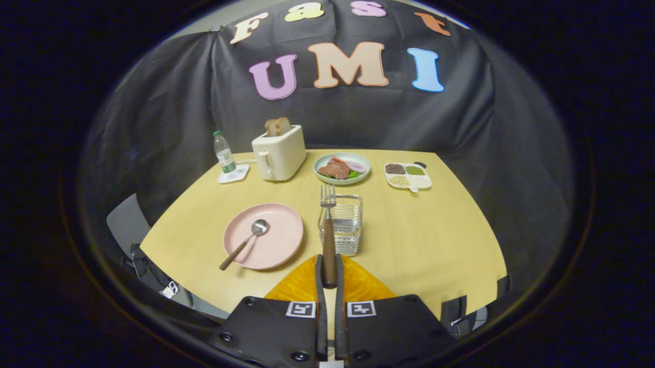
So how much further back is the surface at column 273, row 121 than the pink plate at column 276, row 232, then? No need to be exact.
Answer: About 0.15 m.
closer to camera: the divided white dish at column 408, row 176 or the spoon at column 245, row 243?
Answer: The spoon.
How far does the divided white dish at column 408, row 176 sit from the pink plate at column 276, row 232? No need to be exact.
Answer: About 0.44 m.
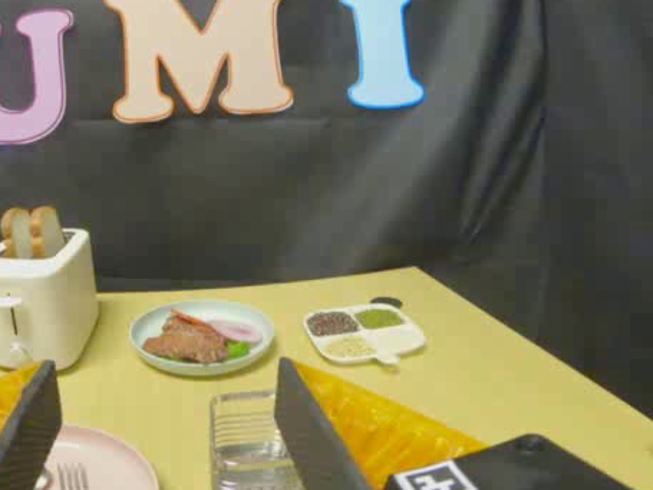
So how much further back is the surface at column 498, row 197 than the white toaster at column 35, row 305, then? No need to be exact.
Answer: About 0.52 m.
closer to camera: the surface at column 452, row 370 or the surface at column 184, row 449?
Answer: The surface at column 184, row 449.
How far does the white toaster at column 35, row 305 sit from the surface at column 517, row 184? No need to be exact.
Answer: About 0.96 m.
